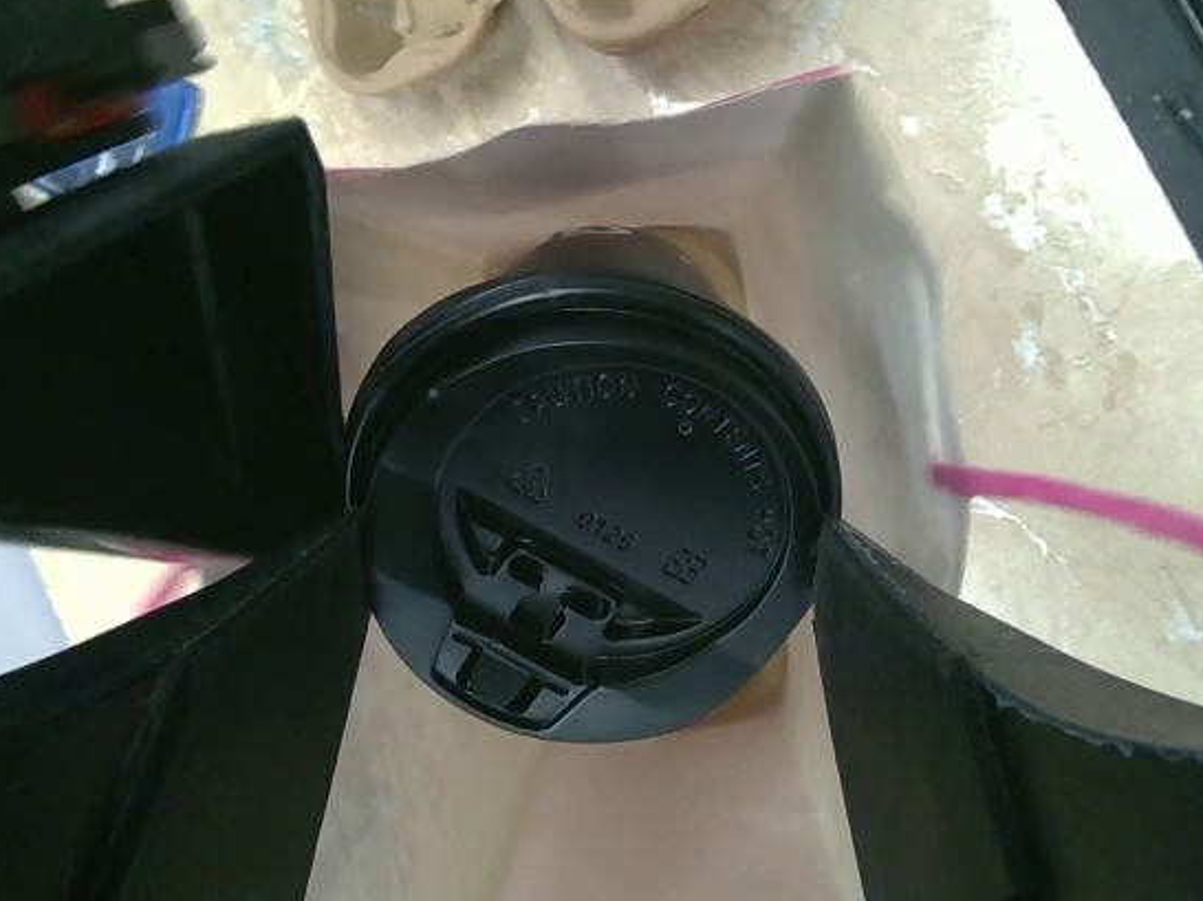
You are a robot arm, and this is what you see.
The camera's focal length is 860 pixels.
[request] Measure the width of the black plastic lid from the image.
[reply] 81 mm
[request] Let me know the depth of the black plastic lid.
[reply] 141 mm
